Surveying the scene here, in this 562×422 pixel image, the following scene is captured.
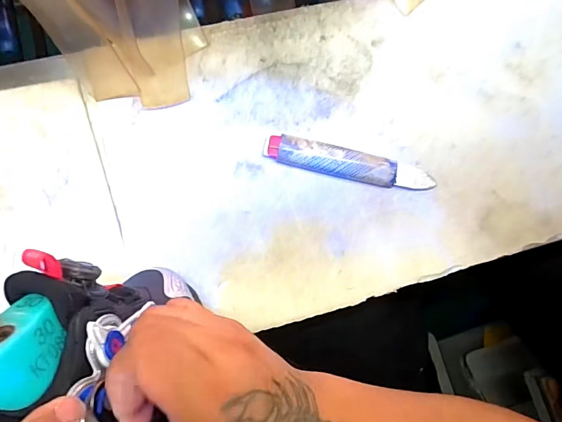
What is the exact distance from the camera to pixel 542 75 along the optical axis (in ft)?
1.416

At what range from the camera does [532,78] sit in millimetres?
431

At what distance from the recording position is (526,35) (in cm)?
43.9

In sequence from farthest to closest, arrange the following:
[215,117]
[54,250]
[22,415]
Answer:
[215,117] → [54,250] → [22,415]

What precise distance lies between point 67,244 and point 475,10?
1.531ft

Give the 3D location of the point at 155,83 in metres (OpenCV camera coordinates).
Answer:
(-0.119, -0.120, 0.391)

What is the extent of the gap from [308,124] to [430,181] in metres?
0.133

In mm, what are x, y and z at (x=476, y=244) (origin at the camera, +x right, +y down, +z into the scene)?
(190, 33, 402)

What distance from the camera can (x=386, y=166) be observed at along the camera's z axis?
391mm

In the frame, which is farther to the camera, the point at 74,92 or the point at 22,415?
the point at 74,92

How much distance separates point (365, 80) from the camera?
0.416m

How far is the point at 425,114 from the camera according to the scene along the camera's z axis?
1.369ft

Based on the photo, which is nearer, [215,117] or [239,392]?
[239,392]

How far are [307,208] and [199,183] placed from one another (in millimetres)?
105

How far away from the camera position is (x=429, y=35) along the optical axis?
1.407 ft

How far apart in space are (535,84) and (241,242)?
1.130ft

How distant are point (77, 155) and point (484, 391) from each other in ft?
3.102

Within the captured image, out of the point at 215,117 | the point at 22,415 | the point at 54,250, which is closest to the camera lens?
the point at 22,415

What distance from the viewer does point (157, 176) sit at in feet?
1.264

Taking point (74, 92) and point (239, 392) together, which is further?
point (74, 92)

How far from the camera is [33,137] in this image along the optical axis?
0.376 metres

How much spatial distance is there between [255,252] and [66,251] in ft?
0.546

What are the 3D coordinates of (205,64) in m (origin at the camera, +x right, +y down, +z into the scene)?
(-0.074, -0.142, 0.403)
